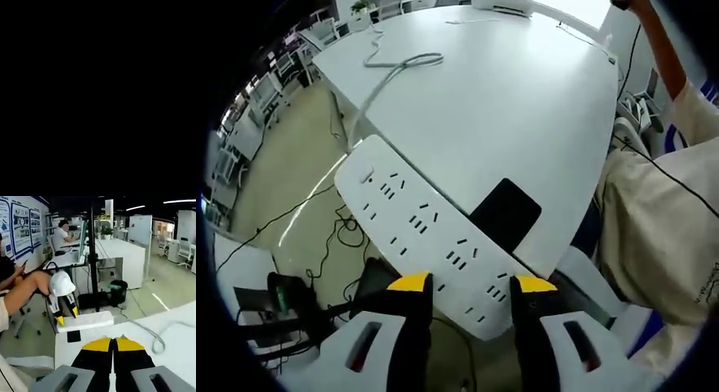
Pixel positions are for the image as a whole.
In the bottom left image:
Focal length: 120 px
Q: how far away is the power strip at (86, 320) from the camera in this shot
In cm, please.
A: 46.3 centimetres
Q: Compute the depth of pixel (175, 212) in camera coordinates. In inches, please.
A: 147.0 inches
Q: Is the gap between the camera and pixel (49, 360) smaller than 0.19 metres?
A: No
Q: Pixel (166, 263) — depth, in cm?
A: 330.0 centimetres
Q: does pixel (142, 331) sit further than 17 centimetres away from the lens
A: Yes
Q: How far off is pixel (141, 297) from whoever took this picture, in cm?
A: 187.1 centimetres
